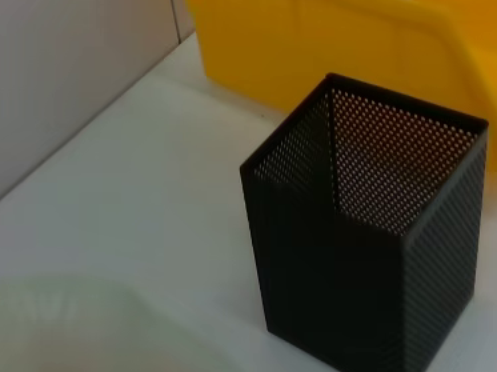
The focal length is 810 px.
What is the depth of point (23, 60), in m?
0.478
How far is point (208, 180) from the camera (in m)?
0.478
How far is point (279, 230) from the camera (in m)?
0.331
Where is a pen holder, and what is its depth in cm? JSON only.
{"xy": [365, 251], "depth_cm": 30.1}
